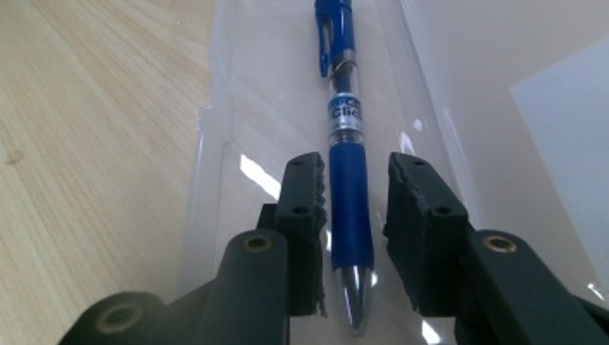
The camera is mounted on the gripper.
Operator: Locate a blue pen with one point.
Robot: 342,118
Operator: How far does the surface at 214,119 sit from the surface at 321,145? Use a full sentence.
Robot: Taking depth into account, the surface at 321,145 and the surface at 214,119 are 0.042 m apart.
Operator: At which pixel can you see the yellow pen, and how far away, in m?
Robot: I don't see a yellow pen.
